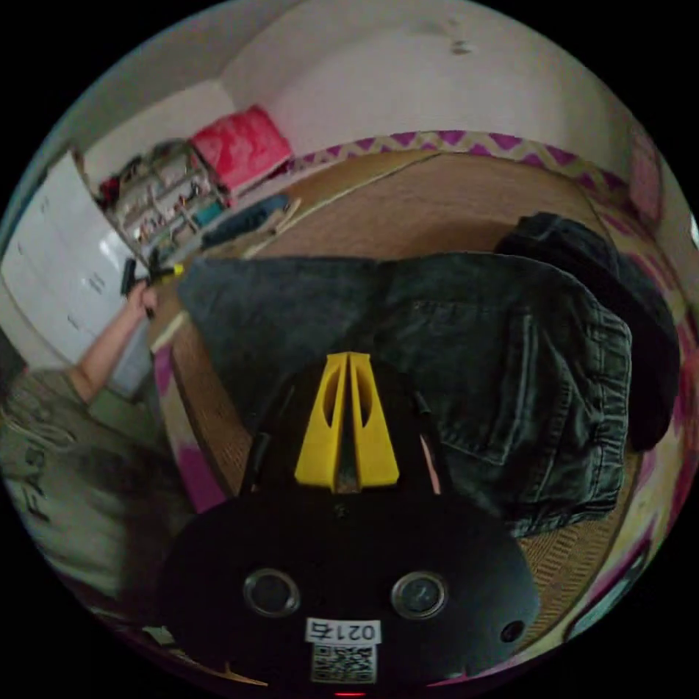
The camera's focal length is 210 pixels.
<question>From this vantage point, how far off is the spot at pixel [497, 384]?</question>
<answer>23 centimeters</answer>
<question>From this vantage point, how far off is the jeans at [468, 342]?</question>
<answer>28 centimeters</answer>
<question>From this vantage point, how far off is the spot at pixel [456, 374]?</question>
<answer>26 centimeters</answer>
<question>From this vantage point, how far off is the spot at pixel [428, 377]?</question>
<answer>27 centimeters</answer>
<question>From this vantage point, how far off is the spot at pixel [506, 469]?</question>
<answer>18 centimeters</answer>
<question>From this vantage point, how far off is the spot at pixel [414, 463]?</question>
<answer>6 centimeters</answer>
